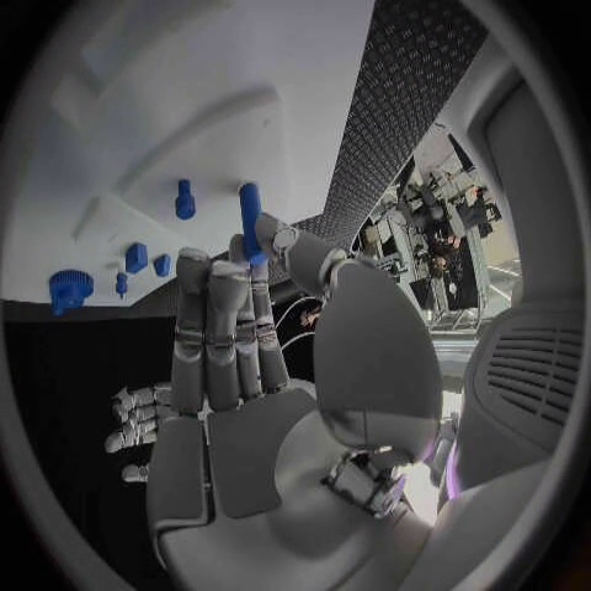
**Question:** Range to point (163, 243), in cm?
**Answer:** 13.3 cm

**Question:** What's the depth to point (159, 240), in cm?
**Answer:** 12.7 cm

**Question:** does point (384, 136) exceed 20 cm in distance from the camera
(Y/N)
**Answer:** N

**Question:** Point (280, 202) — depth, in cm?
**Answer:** 16.4 cm

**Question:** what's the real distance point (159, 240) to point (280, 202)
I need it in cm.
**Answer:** 12.7 cm

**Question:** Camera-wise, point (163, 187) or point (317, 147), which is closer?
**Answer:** point (163, 187)

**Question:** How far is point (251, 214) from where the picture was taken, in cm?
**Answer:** 10.9 cm

